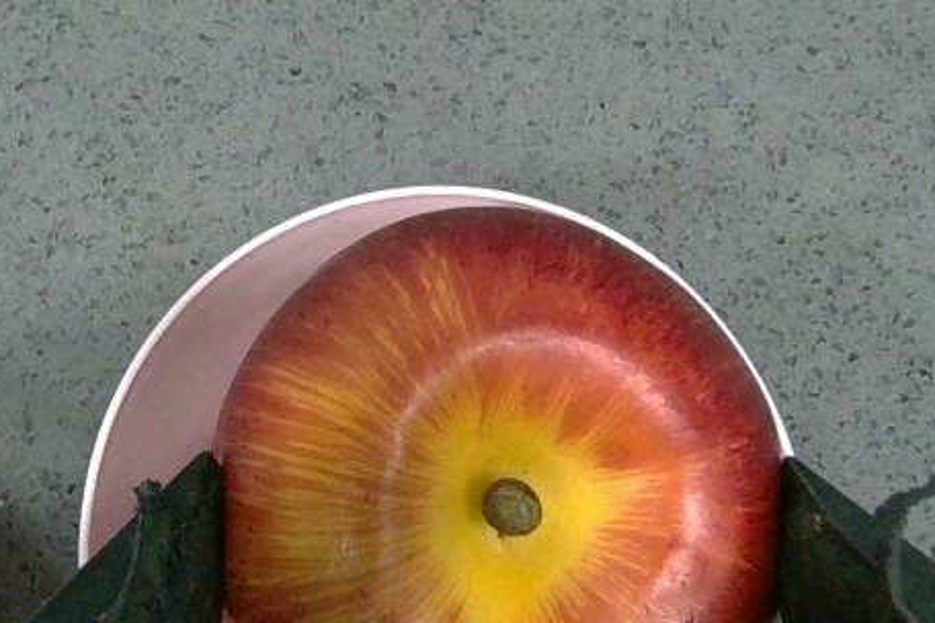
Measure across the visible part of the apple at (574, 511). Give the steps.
Real span ≈ 6.3 cm
Edges: (228, 511), (778, 511)
Span in the image = 778 − 228 = 550 px
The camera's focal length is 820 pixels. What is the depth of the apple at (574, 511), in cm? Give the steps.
Depth = focal length × real span / span in the image = 820 × 6.3 / 550 = 9.4 cm
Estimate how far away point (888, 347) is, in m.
0.201
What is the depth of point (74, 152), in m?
0.196
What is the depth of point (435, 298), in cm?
9.3
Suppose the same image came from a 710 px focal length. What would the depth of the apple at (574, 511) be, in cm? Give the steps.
Depth = focal length × real span / span in the image = 710 × 6.3 / 550 = 8.1 cm
